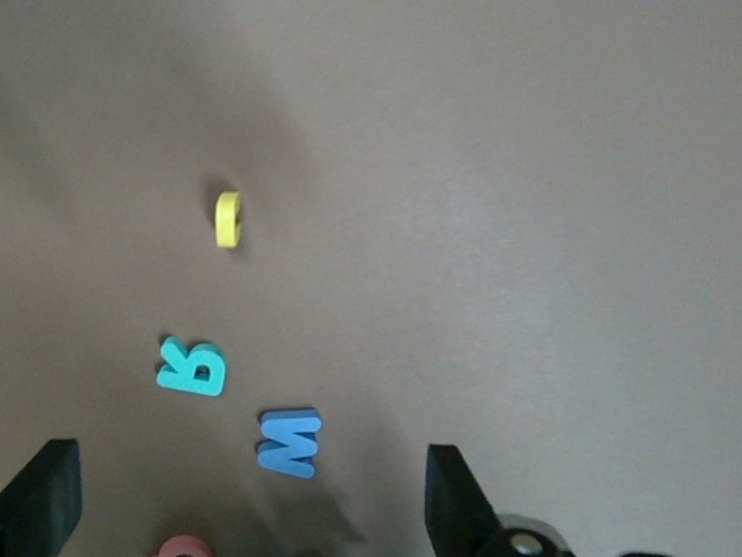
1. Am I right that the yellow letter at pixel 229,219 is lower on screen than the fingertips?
no
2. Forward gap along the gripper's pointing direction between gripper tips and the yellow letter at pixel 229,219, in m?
0.106 m
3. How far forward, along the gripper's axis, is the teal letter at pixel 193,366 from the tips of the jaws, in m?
0.135 m
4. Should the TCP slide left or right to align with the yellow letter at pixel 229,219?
left
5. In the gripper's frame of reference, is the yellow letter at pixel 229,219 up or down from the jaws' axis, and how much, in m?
up 0.067 m
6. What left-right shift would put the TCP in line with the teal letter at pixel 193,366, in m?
left 0.040 m
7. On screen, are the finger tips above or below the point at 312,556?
above
